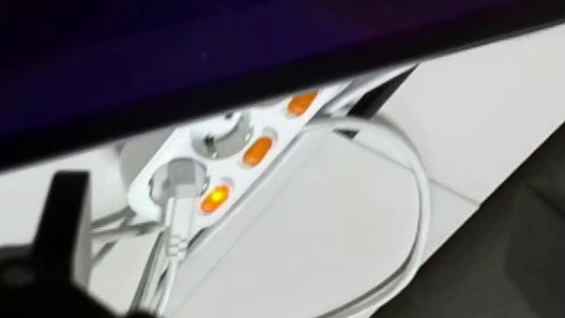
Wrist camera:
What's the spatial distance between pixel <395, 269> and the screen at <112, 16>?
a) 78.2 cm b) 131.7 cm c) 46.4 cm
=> c
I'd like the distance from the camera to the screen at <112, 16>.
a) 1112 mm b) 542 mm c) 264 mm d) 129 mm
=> c
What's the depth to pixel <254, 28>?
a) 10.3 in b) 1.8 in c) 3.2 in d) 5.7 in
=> a
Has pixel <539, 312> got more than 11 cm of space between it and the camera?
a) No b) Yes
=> b
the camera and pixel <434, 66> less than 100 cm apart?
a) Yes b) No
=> a
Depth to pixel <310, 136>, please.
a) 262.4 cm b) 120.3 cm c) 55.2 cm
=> c
